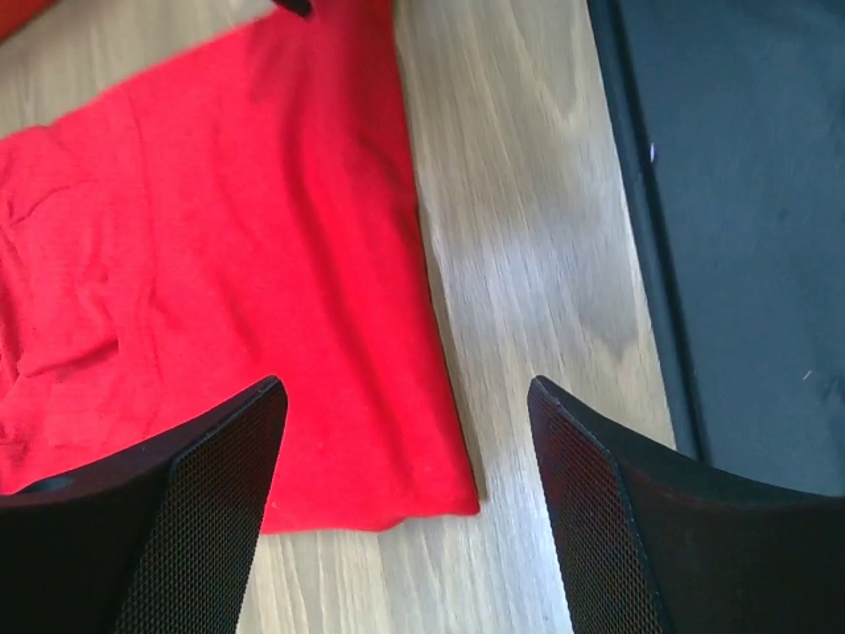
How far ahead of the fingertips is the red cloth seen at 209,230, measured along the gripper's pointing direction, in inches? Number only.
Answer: 5.5
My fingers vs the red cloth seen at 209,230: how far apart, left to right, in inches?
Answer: left 4.4
